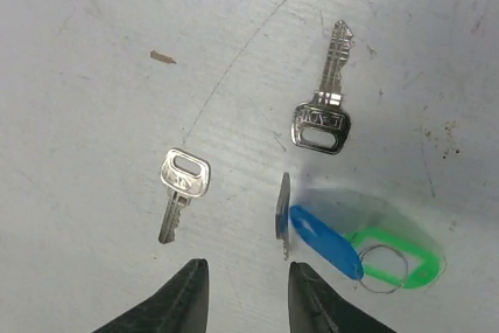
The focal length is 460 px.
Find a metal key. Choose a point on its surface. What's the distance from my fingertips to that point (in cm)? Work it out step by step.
Where the fingertips would meet: at (247, 270), depth ≈ 14.9 cm
Metal key: at (322, 115), depth ≈ 19.3 cm
Forward = object depth - fingertip depth = 19.3 - 14.9 = 4.4 cm
Right of the fingertips ≈ 3.1 cm
Down from the fingertips ≈ -6.0 cm
Straight-line distance = √(forward² + right² + down²) = √(4.4² + 3.1² + (-6.0)²) = 8.1 cm
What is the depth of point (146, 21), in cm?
19.8
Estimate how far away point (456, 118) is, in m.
0.18
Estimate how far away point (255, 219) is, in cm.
22.1
